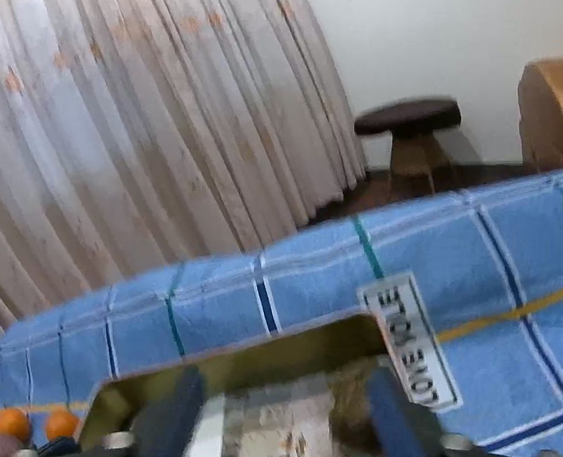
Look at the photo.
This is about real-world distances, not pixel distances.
measured distance point 352,78 to point 343,112 ... 27cm.
depth at point 512,428 ... 12cm.
nearest pick (point 204,159, point 496,438) ... Point 496,438.
straight-line distance point 204,159 to point 152,280 ... 118cm.
depth at point 152,280 ... 29cm.
